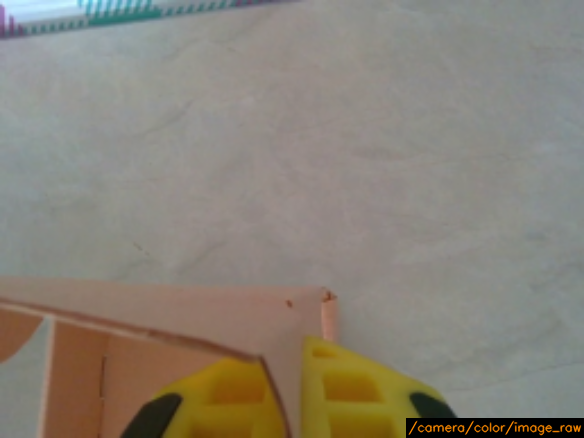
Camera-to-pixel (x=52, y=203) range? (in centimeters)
30.2 cm
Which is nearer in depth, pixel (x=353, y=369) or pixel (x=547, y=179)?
pixel (x=353, y=369)
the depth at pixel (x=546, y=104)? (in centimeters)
26.5 cm
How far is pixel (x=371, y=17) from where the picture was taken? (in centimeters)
32.9 cm
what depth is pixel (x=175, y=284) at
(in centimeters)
25.4 cm
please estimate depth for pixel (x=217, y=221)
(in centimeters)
26.9 cm
